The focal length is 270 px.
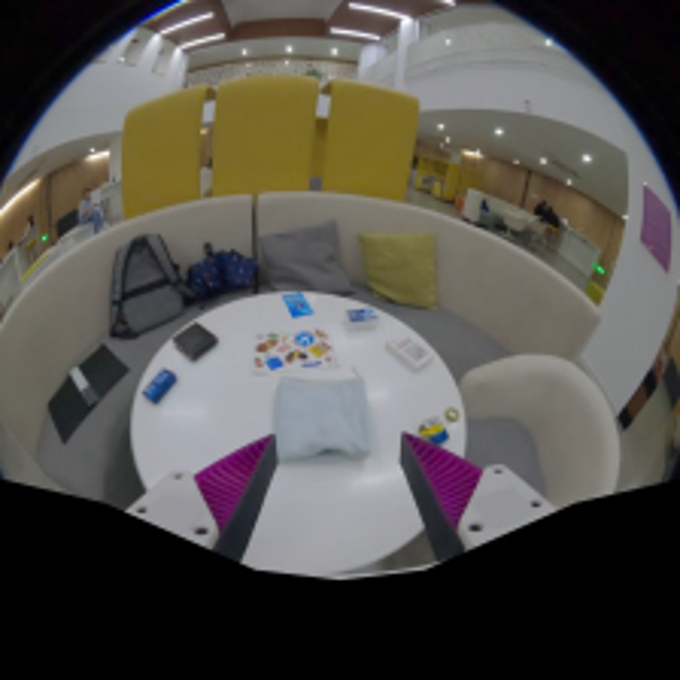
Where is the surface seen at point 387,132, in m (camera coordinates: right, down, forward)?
(0.275, -1.221, 1.189)

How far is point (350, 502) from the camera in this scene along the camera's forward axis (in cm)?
41.2

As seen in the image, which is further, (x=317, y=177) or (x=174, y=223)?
(x=317, y=177)

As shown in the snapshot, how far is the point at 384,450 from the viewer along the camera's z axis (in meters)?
0.498

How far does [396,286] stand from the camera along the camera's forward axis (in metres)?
1.355

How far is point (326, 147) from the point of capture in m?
1.192

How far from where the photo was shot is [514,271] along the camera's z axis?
3.526 ft

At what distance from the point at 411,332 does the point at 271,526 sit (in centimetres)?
64.7

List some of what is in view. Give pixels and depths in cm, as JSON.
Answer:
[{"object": "curved sofa", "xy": [283, 210], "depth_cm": 128.9}, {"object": "cream chair", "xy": [550, 420], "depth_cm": 68.0}, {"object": "backpack", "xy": [144, 289], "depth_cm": 98.6}, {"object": "white folded towel", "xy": [317, 408], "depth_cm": 51.2}, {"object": "round white table", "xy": [214, 402], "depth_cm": 53.9}]

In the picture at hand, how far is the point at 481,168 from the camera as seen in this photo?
7126mm

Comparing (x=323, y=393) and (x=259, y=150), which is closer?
(x=323, y=393)

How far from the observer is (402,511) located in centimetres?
40.2

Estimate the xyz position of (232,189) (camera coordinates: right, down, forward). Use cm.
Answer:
(-59.5, -82.1, 120.4)

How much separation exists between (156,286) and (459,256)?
1.543 meters

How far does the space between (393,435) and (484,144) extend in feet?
29.618

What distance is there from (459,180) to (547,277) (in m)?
8.514

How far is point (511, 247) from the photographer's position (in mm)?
1072

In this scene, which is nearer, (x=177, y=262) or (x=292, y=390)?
(x=292, y=390)
